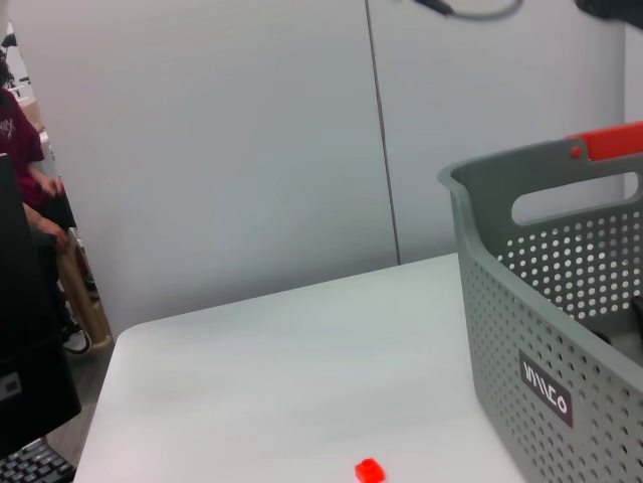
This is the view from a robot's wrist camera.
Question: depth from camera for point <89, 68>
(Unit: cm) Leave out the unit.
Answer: 69.9

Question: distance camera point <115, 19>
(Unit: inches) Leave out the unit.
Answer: 27.0

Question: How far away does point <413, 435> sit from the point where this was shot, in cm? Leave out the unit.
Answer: 47.6

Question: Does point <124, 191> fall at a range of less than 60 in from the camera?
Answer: Yes.

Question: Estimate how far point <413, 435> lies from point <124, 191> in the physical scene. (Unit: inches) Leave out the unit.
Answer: 18.6

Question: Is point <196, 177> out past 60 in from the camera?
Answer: No.

